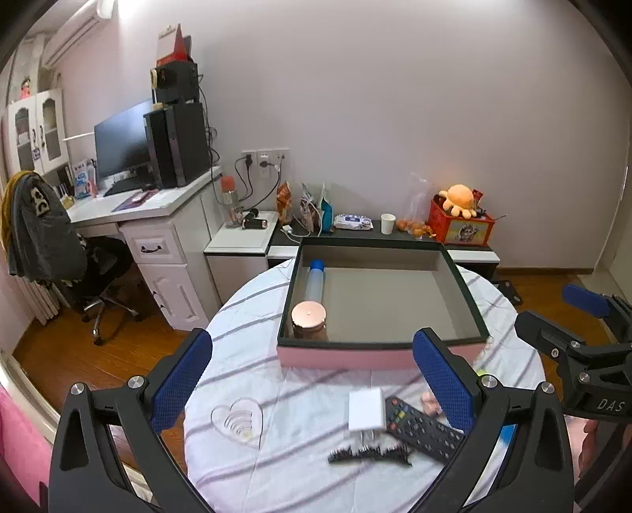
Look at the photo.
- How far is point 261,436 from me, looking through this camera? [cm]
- Somewhere near 21.6cm.
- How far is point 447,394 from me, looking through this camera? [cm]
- Somewhere near 7.0cm.
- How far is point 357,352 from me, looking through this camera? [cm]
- Somewhere near 26.8cm.
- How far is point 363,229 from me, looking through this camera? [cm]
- Somewhere near 119.7cm.
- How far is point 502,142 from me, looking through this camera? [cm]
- Somewhere near 93.5cm.
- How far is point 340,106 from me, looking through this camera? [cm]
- Somewhere near 97.5cm.
